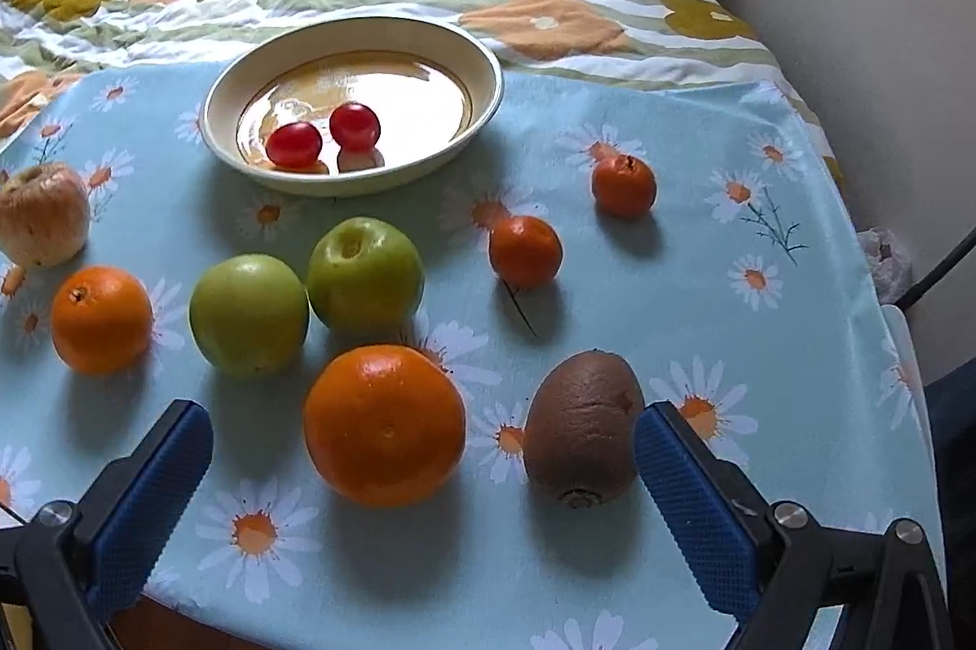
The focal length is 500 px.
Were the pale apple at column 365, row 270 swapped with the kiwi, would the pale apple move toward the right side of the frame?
yes

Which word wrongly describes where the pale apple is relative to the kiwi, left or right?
right

